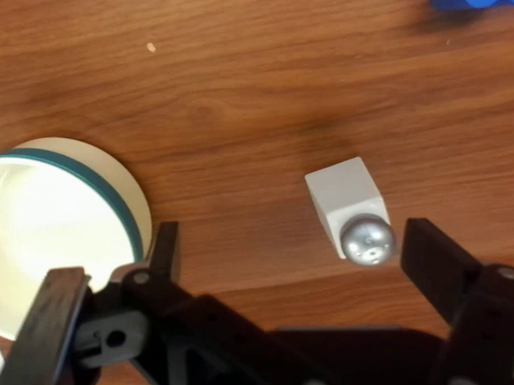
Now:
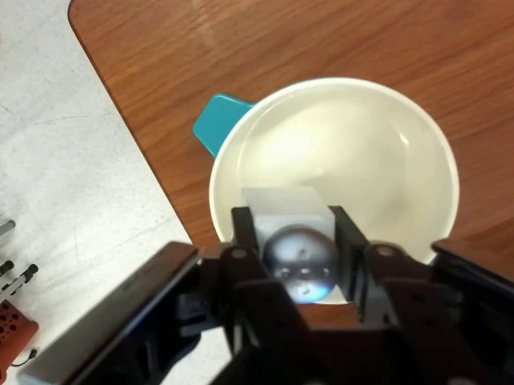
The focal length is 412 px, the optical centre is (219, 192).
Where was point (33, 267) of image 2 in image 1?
out of view
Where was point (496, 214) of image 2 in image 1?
[210, 287]
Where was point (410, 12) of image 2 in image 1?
[162, 105]
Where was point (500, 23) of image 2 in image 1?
[230, 138]
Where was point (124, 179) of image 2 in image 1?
hidden
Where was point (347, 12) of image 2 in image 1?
[109, 88]
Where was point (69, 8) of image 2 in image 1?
out of view
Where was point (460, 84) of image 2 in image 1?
[195, 177]
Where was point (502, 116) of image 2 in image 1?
[224, 212]
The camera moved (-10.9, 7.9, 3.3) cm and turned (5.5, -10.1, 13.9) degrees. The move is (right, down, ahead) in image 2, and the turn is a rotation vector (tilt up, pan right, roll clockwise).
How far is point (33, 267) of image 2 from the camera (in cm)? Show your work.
Same point in image 1: out of view, so can't triangulate
Estimated depth ≈ 123.3 cm
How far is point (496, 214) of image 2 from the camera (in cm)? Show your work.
Same point in image 1: (210, 287)
Lens distortion: small
Without the rotation = (210, 287) rotated by (-5.5, 10.1, -13.9) degrees = (312, 322)
Parallax in x = 312 − 496 = -184 px
Pixels from centre = 312 − 219 = 93 px
Depth = (focal length × move right − pixels from centre × move ahead) ÷ parallax = (412 × (-10.9) − 93 × 3.3) ÷ (-184) = (-4490.8 − 306.9) ÷ (-184) = -4797.7 ÷ (-184) = 26.1 cm
